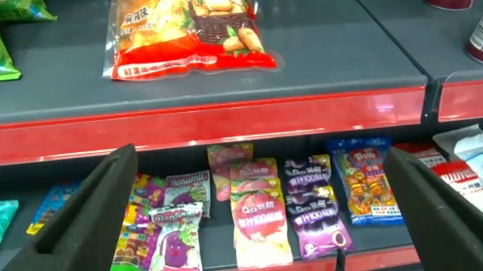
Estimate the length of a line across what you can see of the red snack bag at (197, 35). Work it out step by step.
True span ≈ 14.8 cm
Edge pixels: (117, 35), (258, 35)
Apparent span = 258 − 117 = 141 px
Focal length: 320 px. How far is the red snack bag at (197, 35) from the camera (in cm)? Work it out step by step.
Depth = focal length × true span / apparent span = 320 × 14.8 / 141 = 33.6 cm
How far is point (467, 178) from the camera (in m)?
0.712
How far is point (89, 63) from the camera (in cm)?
36.2
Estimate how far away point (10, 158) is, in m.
0.315
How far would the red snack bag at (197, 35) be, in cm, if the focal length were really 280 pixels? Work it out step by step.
Depth = focal length × true span / apparent span = 280 × 14.8 / 141 = 29.4 cm
